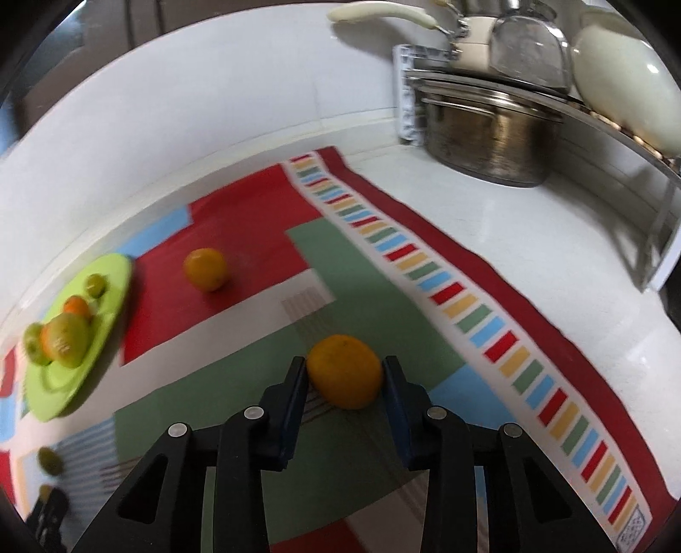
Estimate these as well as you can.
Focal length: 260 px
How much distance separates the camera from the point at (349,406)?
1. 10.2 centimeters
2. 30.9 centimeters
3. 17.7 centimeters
1
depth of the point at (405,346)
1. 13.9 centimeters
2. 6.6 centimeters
1
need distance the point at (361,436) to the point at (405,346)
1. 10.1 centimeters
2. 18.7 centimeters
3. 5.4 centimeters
3
